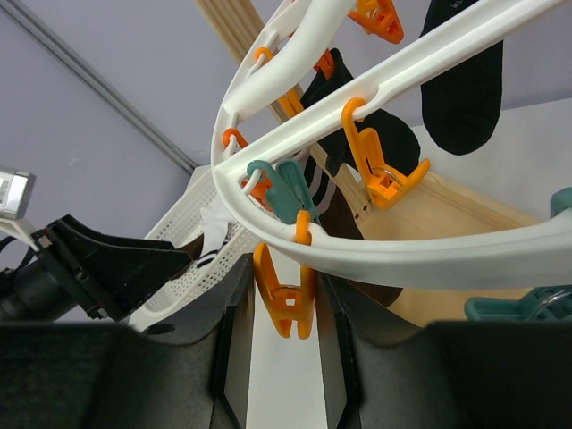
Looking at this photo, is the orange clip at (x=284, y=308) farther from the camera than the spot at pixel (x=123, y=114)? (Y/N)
N
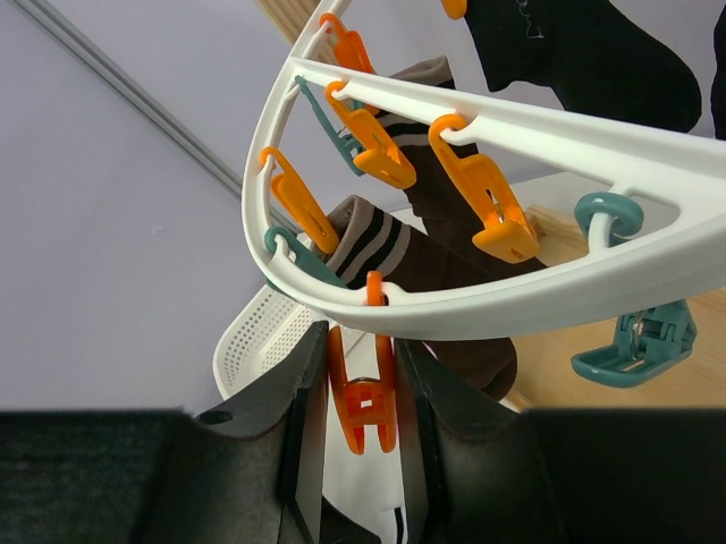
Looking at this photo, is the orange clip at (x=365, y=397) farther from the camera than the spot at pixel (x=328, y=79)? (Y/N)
N
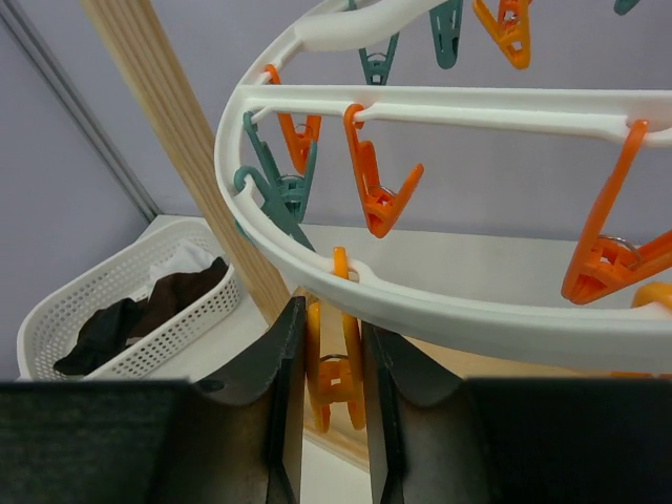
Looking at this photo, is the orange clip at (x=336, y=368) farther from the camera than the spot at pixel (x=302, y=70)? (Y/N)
N
